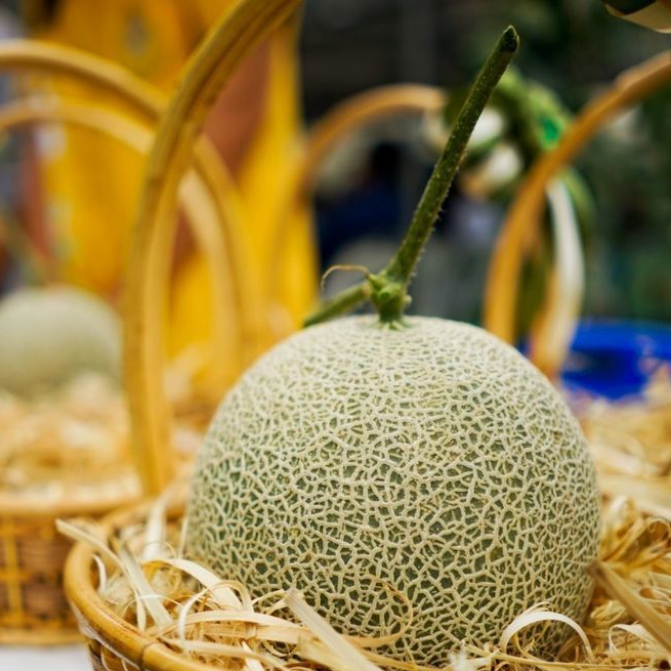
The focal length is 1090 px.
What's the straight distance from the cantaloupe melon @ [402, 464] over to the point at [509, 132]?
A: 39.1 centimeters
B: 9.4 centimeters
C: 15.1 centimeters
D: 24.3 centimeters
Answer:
A: 39.1 centimeters
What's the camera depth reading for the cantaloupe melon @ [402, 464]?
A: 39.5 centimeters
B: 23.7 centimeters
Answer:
A: 39.5 centimeters
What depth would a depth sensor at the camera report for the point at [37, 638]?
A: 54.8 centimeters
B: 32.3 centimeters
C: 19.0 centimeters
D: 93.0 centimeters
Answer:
A: 54.8 centimeters
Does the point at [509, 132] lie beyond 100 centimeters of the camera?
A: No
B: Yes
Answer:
A: No
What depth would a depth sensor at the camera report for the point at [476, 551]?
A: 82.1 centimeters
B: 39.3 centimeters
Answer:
B: 39.3 centimeters
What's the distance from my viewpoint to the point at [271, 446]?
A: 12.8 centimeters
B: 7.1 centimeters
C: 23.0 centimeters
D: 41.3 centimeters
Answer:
D: 41.3 centimeters
